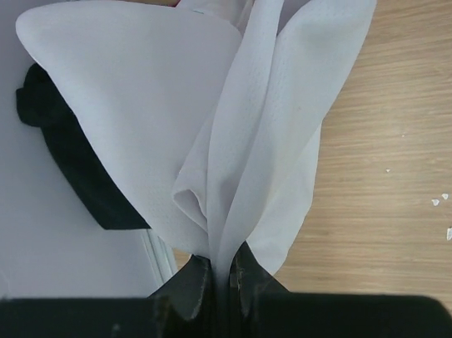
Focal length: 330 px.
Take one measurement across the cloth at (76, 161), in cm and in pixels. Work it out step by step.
Real size ≈ 20.0 cm
Edges: (24, 82), (121, 228)
Apparent size = √((121 − 24)² + (228 − 82)²) = 175 px
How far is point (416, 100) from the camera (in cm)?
30.0
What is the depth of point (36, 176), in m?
0.355
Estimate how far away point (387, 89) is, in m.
0.303
